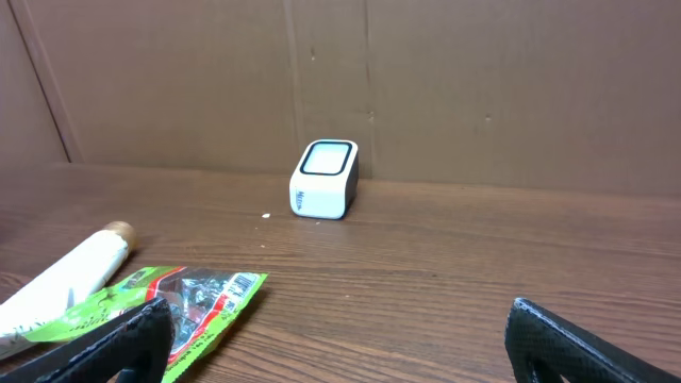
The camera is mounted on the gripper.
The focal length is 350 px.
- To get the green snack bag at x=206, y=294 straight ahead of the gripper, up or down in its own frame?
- Go down.
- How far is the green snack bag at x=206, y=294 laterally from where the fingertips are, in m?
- 0.13m to the left, approximately.
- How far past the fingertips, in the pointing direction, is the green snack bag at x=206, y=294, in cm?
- 20cm forward.
